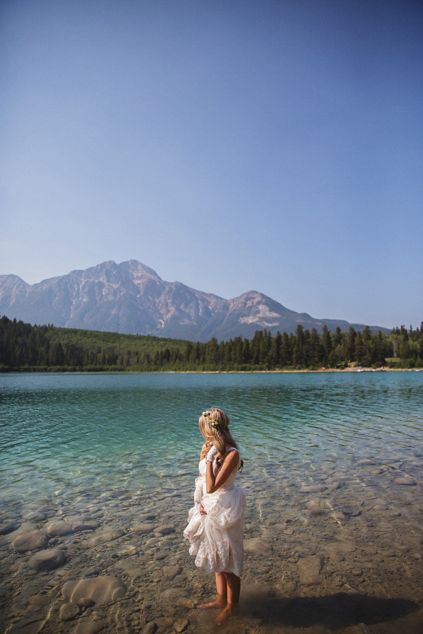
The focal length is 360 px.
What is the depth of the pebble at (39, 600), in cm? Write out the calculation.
Edges: (28, 599), (50, 602)
Physical size ≈ 34.7 cm
Size in the image = √((50 - 28)² + (602 - 599)²) = 22 px
Depth = focal length · physical size / size in the image = 360 · 34.7 / 22 = 567.8 cm
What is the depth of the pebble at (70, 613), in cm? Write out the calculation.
Edges: (59, 612), (80, 612)
Physical size ≈ 32.3 cm
Size in the image = 80 - 59 = 21 px
Depth = focal length · physical size / size in the image = 360 · 32.3 / 21 = 553.7 cm
